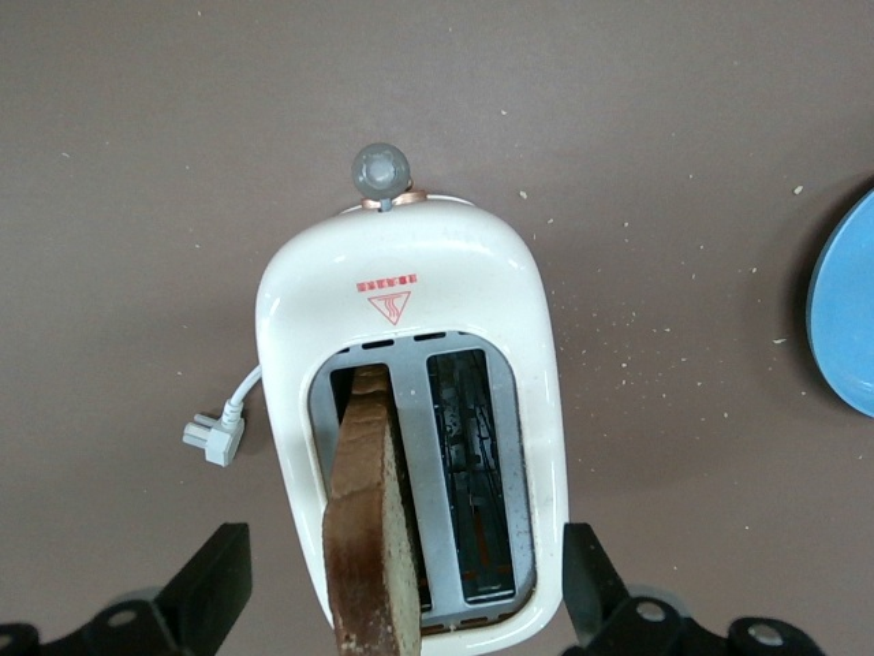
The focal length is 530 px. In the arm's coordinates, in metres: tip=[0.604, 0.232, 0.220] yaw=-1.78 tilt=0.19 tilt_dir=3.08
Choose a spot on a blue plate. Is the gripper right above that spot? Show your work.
Blue plate: at (841, 287)
Where the gripper would land: (413, 431)
Offset right in the image ≈ 0.309 m
Offset up in the image ≈ 0.028 m
Image right, in the arm's axes = (cos(yaw), sin(yaw)) = (cos(-1.78), sin(-1.78)) = (-0.208, -0.978)
Image up, in the arm's axes = (-sin(yaw), cos(yaw)) = (0.978, -0.208)
Move = offset right × image right + offset up × image up = 0.309 × (-0.208, -0.978) + 0.028 × (0.978, -0.208) = (-0.037, -0.308) m
New position = tip + move = (0.604, 0.232) + (-0.037, -0.308) = (0.567, -0.076) m
Distance to move = √((-0.037)² + (-0.308)²) = 0.310 m
Lined up (within 0.02 m)? 0.310 ≥ 0.02, so no
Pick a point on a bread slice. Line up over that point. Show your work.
Bread slice: at (365, 525)
Where the gripper would land: (413, 431)
Offset right in the image ≈ -0.015 m
Offset up in the image ≈ -0.004 m
Image right, in the arm's axes = (cos(yaw), sin(yaw)) = (cos(-1.78), sin(-1.78)) = (-0.208, -0.978)
Image up, in the arm's axes = (-sin(yaw), cos(yaw)) = (0.978, -0.208)
Move = offset right × image right + offset up × image up = -0.015 × (-0.208, -0.978) + (-0.004) × (0.978, -0.208) = (-0.001, 0.016) m
New position = tip + move = (0.604, 0.232) + (-0.001, 0.016) = (0.603, 0.248) m
Distance to move = √((-0.001)² + 0.016²) = 0.016 m
Lined up to begin with (within 0.02 m)? 0.016 < 0.02, so yes
